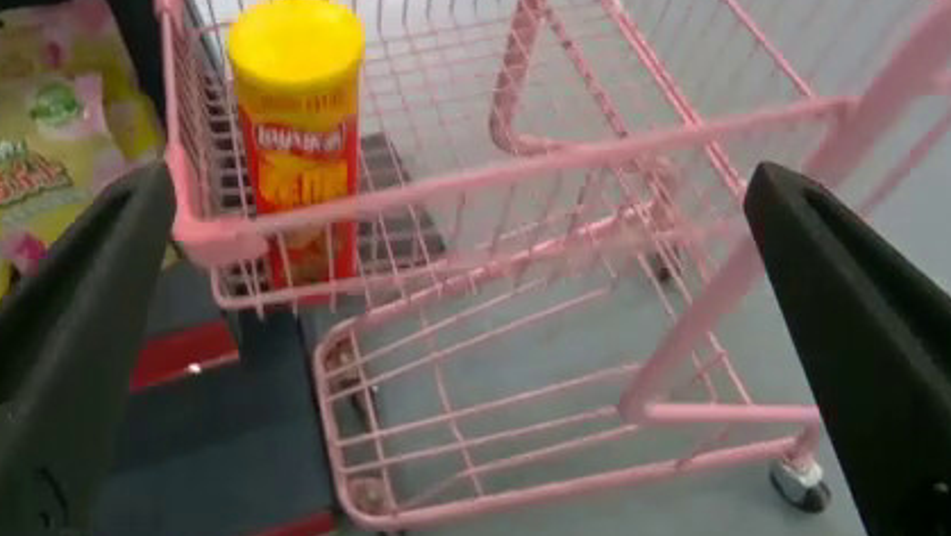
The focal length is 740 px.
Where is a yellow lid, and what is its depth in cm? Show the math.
Location: (298, 35)
Opposite edges: (230, 44), (364, 44)
Span in pixels = 364 - 230 = 134 px
True span ≈ 6.6 cm
Distance = focal length × true span / span in pixels = 740 × 6.6 / 134 = 36.4 cm
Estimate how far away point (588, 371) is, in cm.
111.7
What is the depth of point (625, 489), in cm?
102.9
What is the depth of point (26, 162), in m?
0.560
